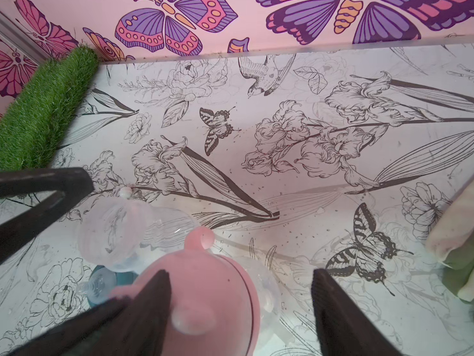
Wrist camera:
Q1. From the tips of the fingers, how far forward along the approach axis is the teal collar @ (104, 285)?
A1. 11.5 cm

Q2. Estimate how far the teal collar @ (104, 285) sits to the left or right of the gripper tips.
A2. 17.4 cm left

